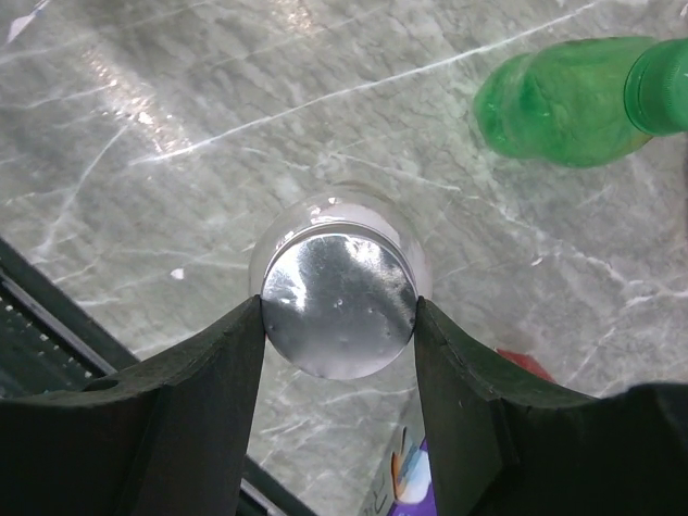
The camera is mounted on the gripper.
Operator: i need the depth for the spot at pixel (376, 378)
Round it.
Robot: Around 34 cm.
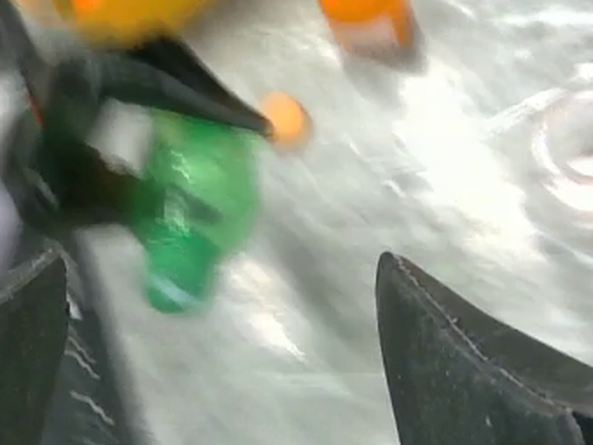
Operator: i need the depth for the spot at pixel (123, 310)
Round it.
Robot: Around 57 cm.
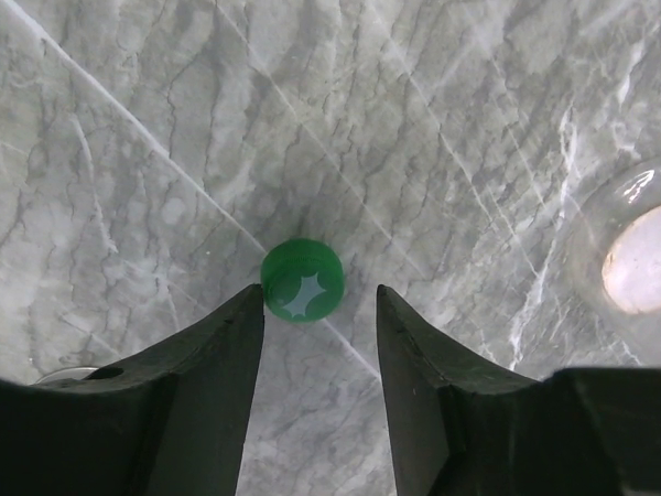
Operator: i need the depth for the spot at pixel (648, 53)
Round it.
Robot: Around 13 cm.
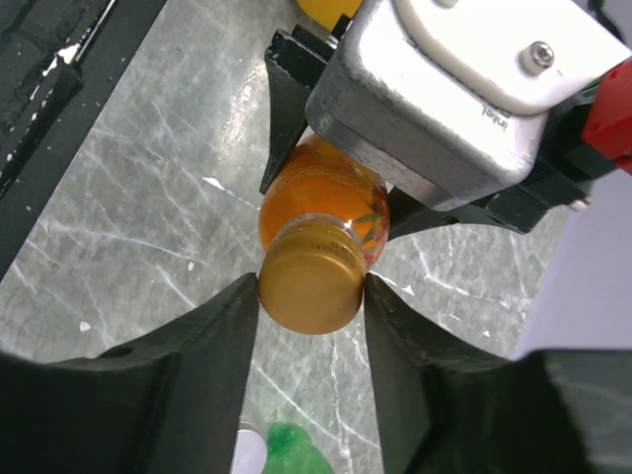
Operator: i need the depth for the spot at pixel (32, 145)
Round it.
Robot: Around 32 cm.
